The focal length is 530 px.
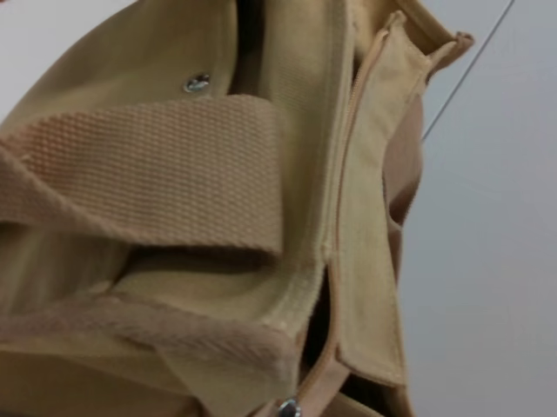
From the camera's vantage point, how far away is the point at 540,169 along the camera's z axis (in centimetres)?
51.4

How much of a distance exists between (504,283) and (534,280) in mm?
27

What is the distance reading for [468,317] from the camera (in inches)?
20.76

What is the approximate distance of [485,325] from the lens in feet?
1.702

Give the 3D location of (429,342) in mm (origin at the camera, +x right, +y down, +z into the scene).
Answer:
(147, 135, 539)

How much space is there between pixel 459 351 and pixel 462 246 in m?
0.105

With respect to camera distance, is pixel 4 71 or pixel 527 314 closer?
pixel 527 314

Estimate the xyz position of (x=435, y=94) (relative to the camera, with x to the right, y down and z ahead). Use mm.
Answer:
(165, -127, 580)

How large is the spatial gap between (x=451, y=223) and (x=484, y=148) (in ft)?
0.274

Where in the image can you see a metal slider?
[285, 407]

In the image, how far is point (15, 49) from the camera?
62.4 centimetres

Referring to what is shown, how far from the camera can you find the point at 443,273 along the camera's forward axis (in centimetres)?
54.5

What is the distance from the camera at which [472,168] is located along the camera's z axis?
54.7 cm

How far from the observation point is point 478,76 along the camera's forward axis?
0.564 meters

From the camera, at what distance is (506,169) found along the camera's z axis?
0.530m

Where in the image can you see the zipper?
(334, 261)

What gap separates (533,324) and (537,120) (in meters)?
0.198
